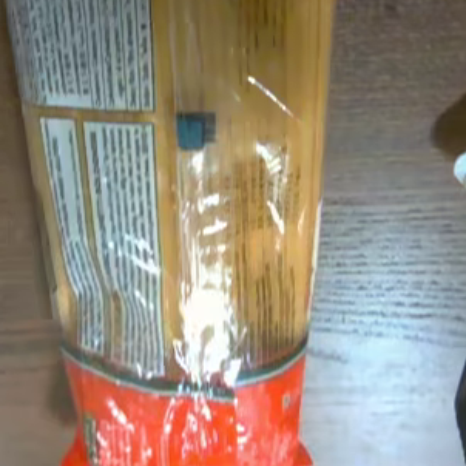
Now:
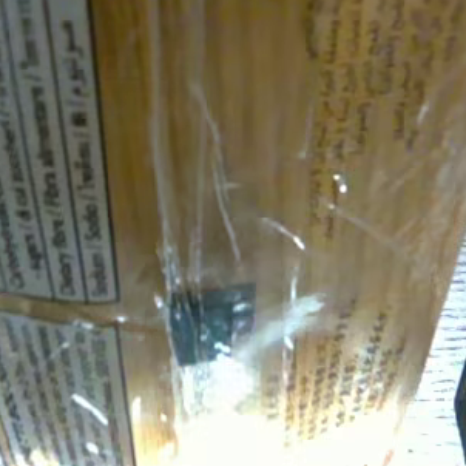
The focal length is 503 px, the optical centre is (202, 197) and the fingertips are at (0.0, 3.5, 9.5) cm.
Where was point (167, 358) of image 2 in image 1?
[174, 146]
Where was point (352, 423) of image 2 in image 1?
[276, 227]
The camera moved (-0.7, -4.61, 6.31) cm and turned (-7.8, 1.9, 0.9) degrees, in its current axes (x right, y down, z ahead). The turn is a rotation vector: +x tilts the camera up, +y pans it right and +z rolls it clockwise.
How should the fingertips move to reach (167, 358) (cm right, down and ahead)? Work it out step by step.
Same point in image 1: (174, 146)
Lens distortion: small
Without the rotation = (174, 146) rotated by (7.8, -1.9, -0.9) degrees = (155, 76)
Shift in y = 76 - 358 = -282 px
Pixels from centre = 76 - 197 = -121 px
Depth = (focal length · move down - pixels from centre · move ahead) / shift = (503 · (-4.61) - (-121) · 6.31) / (-282) = (-2318.83 - (-763.51)) / (-282) = -1555.32 / (-282) = 5.5 cm
Right of the camera = (x - centre x) · depth / focal length = (167 - 202) · 5.5 / 503 = -0.4 cm
Down from the camera = (y - centre y) · depth / focal length = (358 - 197) · 5.5 / 503 = 1.8 cm
From the fingertips = (right, down, depth) - fingertips = (-0.4, 1.8, 5.5) - (0.0, 3.5, 9.5) = (-0.4, -1.7, -4.0) cm
If I closed now, would that point be between the fingertips? no
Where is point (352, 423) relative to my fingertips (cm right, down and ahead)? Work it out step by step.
Same point in image 1: (276, 227)
Lens distortion: small
Without the rotation = (276, 227) rotated by (7.8, -1.9, -0.9) degrees = (259, 157)
Shift in y = 157 - 423 = -266 px
Pixels from centre = 157 - 197 = -40 px
Depth = (focal length · move down - pixels from centre · move ahead) / shift = (503 · (-4.61) - (-40) · 6.31) / (-266) = (-2318.83 - (-252.4)) / (-266) = -2066.43 / (-266) = 7.8 cm
Right of the camera = (x - centre x) · depth / focal length = (352 - 202) · 7.8 / 503 = 2.3 cm
Down from the camera = (y - centre y) · depth / focal length = (423 - 197) · 7.8 / 503 = 3.5 cm
From the fingertips = (right, down, depth) - fingertips = (2.3, 3.5, 7.8) - (0.0, 3.5, 9.5) = (2.3, 0.0, -1.7) cm
If I closed now, would that point be between the fingertips? maybe
